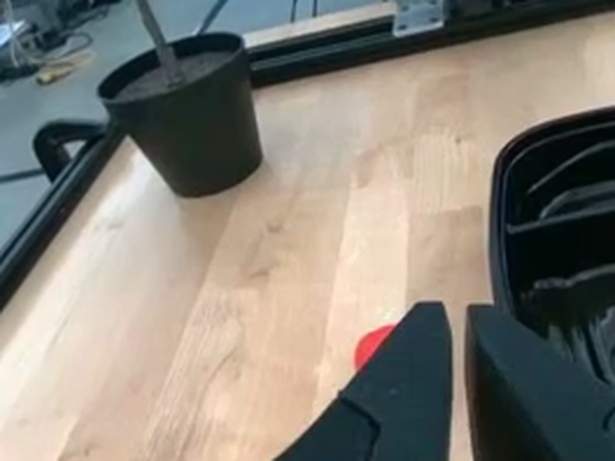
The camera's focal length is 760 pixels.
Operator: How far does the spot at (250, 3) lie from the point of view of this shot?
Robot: 360.9 centimetres
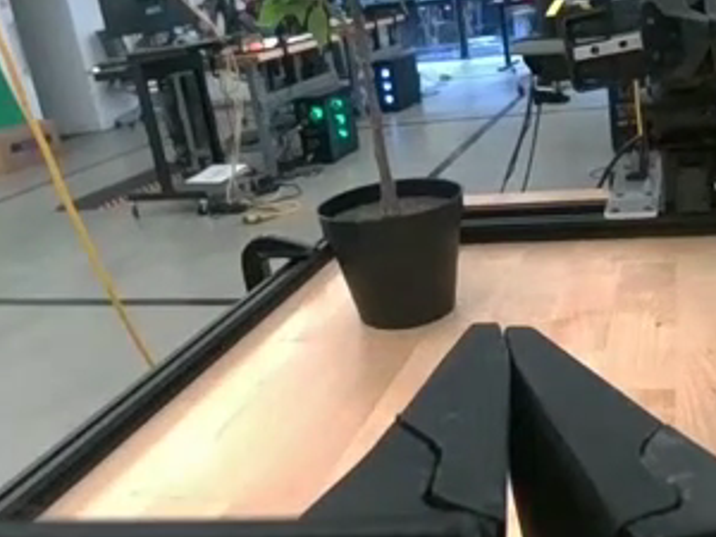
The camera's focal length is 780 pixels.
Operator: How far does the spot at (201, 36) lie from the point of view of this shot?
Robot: 510.6 centimetres
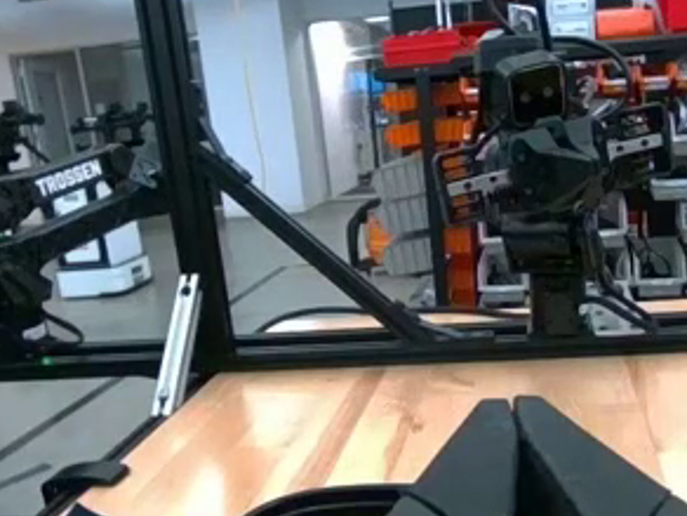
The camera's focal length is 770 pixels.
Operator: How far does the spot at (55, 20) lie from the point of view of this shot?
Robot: 476.2 centimetres
